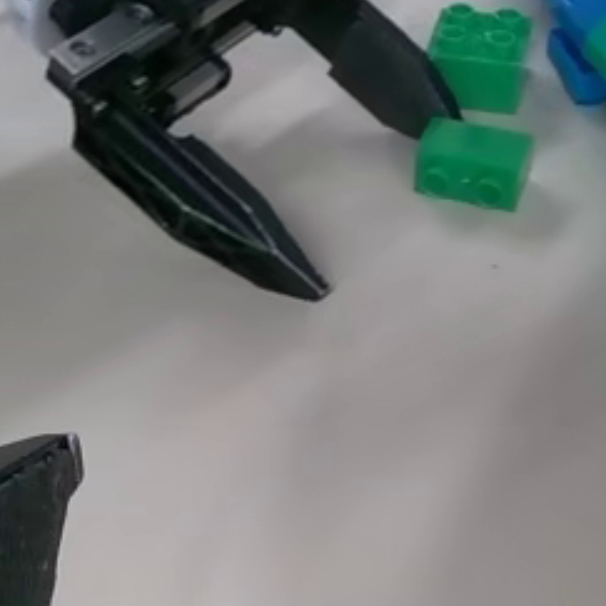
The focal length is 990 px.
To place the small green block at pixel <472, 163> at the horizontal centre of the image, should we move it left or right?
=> Left.
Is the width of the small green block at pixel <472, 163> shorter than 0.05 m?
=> Yes.
